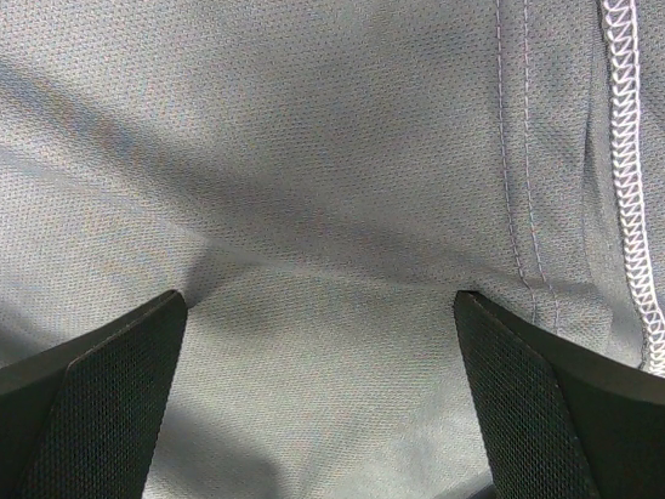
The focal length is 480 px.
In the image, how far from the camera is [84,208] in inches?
5.64

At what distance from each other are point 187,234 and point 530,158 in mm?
102

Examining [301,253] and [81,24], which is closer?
[81,24]

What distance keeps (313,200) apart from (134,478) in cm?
8.4

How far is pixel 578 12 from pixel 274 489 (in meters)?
0.197

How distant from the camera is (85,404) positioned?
93 mm

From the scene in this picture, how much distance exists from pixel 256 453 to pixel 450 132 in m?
0.142

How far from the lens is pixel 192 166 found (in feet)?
0.442

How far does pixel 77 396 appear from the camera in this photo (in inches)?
3.55

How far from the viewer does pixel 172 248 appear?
0.149 meters

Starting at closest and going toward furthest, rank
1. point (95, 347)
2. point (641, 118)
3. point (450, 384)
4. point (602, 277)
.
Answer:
1. point (95, 347)
2. point (641, 118)
3. point (602, 277)
4. point (450, 384)

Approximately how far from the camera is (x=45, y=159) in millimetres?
136

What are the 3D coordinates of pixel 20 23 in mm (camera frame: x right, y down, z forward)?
(-79, -57, 118)

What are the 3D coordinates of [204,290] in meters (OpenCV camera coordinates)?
(-0.042, 0.013, 0.156)

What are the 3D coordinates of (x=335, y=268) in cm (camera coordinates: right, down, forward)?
(0.1, 0.6, 14.9)

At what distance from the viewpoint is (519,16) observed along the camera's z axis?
111mm

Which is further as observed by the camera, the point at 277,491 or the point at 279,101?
the point at 277,491

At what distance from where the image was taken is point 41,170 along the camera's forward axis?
138 millimetres

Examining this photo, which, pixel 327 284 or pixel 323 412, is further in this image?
pixel 323 412

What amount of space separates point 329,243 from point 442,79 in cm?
5.6

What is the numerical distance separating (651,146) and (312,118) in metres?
0.090

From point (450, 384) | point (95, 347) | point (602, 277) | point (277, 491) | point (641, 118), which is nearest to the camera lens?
point (95, 347)

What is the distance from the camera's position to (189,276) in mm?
153
